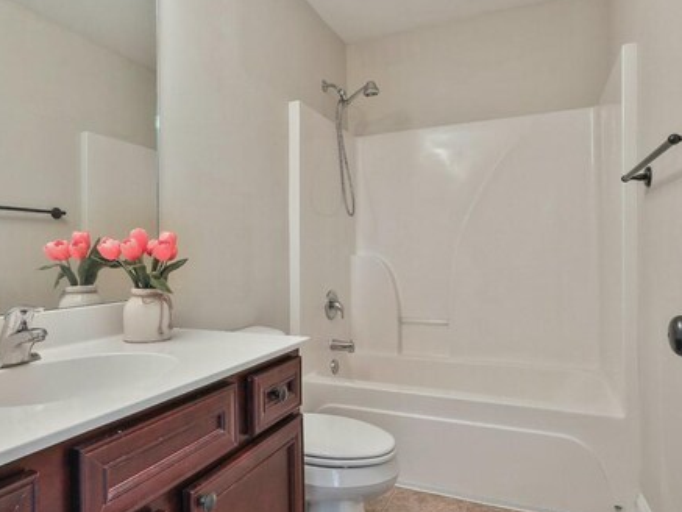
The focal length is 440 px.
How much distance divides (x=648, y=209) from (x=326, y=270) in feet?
4.90

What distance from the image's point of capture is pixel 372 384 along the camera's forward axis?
210 cm

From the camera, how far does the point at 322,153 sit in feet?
8.07

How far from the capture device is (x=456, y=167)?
269 cm

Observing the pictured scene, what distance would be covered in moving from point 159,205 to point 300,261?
869 mm

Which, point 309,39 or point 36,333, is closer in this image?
point 36,333

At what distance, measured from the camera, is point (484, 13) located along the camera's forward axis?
267cm

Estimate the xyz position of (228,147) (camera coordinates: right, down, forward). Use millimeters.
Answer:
(-467, -449, 1776)

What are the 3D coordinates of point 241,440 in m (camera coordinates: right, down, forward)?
(-0.23, 0.42, 0.99)

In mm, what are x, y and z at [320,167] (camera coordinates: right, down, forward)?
(-119, -498, 2449)

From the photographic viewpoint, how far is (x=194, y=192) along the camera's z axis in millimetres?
1602

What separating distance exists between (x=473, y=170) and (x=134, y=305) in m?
2.11

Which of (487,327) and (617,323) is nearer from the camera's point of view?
(617,323)

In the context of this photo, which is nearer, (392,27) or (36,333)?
(36,333)

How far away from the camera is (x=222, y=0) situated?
1765 mm

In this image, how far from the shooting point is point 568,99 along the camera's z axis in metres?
2.56

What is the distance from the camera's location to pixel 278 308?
2092mm

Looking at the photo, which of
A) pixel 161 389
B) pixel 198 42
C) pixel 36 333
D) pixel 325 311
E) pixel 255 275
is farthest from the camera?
pixel 325 311

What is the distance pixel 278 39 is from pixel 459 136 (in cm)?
121

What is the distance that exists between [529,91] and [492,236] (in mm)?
885

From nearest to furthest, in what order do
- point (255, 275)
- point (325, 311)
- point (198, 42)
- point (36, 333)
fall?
point (36, 333) < point (198, 42) < point (255, 275) < point (325, 311)

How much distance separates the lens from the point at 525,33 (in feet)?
8.58

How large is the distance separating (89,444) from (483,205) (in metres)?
2.42
